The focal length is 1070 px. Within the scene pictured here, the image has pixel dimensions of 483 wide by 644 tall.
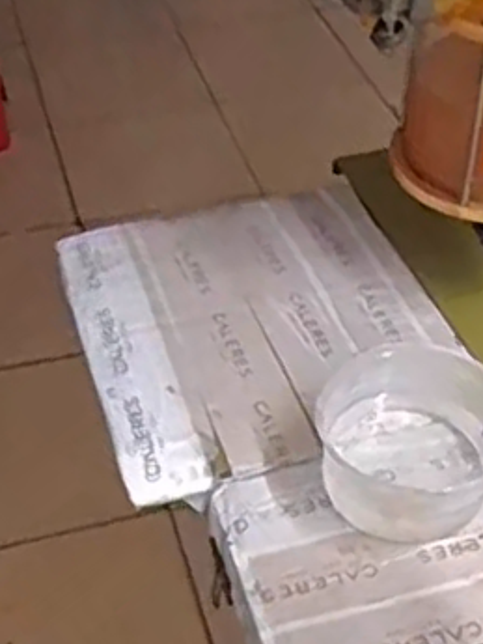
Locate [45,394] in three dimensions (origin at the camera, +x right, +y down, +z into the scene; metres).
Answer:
(-0.322, 0.122, 1.774)

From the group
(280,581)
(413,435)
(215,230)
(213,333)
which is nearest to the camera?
(280,581)

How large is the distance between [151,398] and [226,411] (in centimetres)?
5.1

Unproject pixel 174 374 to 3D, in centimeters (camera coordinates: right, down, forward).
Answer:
(-4.5, 3.6, 71.6)

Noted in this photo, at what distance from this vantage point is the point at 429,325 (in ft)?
2.536

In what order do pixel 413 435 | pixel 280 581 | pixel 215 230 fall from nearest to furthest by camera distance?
pixel 280 581, pixel 413 435, pixel 215 230

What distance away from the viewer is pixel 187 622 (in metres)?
1.482

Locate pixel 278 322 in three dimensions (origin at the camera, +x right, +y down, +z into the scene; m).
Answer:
(0.027, 0.001, 0.758)

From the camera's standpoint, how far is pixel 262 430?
0.680m

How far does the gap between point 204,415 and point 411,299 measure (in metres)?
0.197

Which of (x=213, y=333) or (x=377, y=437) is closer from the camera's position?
(x=377, y=437)

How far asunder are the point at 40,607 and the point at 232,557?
38.68 inches

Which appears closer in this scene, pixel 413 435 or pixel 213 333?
pixel 413 435

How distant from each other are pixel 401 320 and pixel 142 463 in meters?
0.227

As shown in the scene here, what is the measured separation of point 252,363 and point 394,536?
17.3cm

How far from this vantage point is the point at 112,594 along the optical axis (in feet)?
5.002

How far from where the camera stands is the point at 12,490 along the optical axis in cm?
164.7

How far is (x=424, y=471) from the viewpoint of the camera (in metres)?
0.646

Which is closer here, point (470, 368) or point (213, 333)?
point (470, 368)

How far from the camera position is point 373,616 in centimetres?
58.6

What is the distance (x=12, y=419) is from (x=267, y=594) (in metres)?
1.217

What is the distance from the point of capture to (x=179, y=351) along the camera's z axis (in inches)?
28.87

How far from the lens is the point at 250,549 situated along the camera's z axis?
0.619m
